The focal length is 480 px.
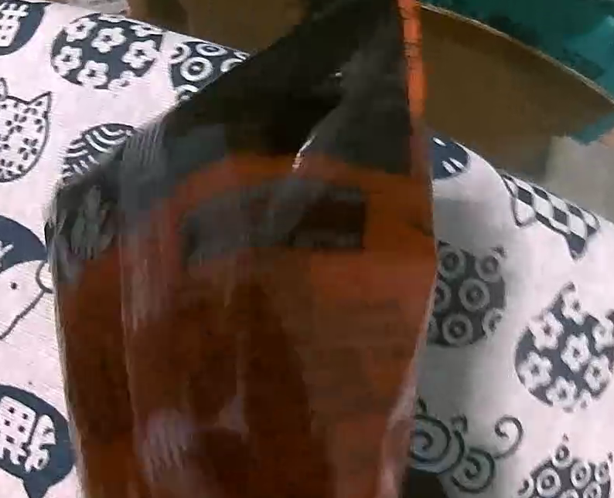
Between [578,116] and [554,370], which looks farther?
[578,116]

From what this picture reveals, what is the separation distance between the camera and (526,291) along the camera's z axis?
13.1 cm

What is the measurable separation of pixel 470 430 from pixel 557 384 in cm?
3.2

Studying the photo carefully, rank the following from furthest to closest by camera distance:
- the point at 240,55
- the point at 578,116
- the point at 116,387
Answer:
1. the point at 578,116
2. the point at 240,55
3. the point at 116,387

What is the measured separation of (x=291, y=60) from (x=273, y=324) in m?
0.04

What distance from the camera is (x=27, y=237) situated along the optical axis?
13.1 cm

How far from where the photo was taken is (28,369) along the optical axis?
0.12 m

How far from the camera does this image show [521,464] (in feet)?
0.42

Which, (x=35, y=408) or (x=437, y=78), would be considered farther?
(x=437, y=78)

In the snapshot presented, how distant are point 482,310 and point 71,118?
14.0 cm

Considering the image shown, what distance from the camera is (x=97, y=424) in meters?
0.07

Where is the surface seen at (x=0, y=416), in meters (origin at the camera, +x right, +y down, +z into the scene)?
(-0.093, 0.048, 0.117)

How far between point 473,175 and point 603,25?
0.19 m

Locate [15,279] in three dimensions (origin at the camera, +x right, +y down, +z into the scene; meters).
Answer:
(-0.090, 0.007, 0.128)

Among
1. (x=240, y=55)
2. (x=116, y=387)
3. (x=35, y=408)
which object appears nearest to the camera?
(x=116, y=387)

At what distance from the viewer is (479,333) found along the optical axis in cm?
13.1

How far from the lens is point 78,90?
13.8 cm

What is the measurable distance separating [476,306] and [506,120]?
0.27m

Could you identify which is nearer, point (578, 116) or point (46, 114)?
point (46, 114)

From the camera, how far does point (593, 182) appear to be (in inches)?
24.58

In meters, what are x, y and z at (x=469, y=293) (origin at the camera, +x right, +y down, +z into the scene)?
(0.047, 0.012, 0.131)

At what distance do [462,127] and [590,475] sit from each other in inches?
11.90

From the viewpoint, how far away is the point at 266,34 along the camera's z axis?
0.33 m
